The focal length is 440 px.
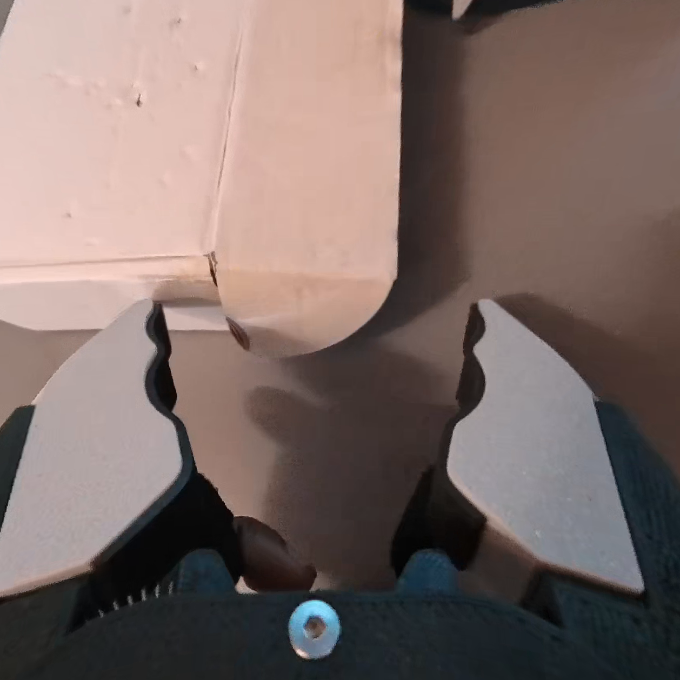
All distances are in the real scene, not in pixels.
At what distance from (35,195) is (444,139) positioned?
0.151 metres

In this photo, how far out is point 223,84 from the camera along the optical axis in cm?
13.5

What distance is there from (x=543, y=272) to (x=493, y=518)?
4.49 inches

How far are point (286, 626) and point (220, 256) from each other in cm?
9.1

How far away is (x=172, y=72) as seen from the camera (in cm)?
13.9

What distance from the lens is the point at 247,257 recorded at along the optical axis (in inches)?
4.61

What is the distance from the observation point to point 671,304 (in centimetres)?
14.8

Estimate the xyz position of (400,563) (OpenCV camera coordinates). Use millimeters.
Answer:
(18, 69, 138)

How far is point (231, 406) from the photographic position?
160 millimetres

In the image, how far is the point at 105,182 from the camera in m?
0.130

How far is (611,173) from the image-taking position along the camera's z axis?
0.538ft

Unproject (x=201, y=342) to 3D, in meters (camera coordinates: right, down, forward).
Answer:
(-0.056, 0.001, 0.169)

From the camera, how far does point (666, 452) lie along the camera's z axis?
0.136 metres

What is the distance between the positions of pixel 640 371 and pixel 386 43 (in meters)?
0.131

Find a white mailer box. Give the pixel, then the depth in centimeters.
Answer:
(114,125), 13.6 centimeters
